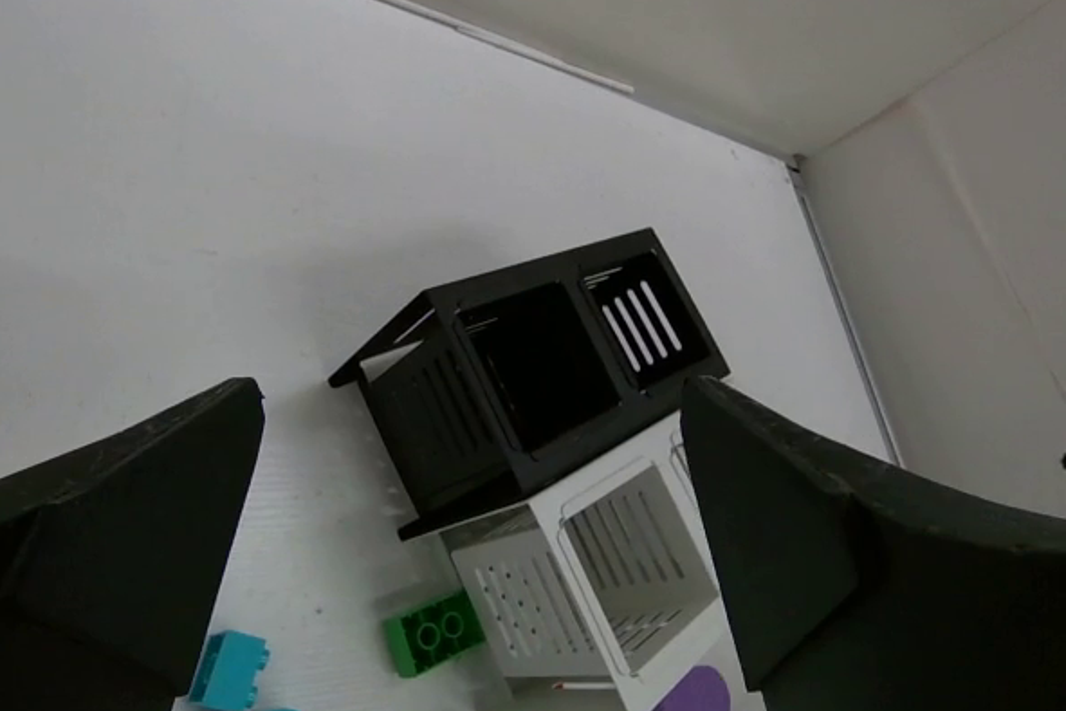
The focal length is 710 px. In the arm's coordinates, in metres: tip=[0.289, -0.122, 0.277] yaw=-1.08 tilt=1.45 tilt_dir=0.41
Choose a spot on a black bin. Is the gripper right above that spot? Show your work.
Black bin: pixel (531, 367)
Going straight down, the gripper lands at: (191, 587)
Gap right in the picture ≈ 0.153 m
Gap up in the picture ≈ 0.128 m
Picture right, in the arm's axes = (cos(yaw), sin(yaw)) = (cos(-1.08), sin(-1.08)) = (0.471, -0.882)
Picture up, in the arm's axes = (-sin(yaw), cos(yaw)) = (0.882, 0.471)
Move = gap right × picture right + gap up × picture up = 0.153 × (0.471, -0.882) + 0.128 × (0.882, 0.471) = (0.185, -0.075) m
Goal = tip + move = (0.289, -0.122) + (0.185, -0.075) = (0.474, -0.197) m
Length of the move = √(0.185² + (-0.075)²) = 0.200 m
Lined up (within 0.02 m)? 0.200 ≥ 0.02, so no
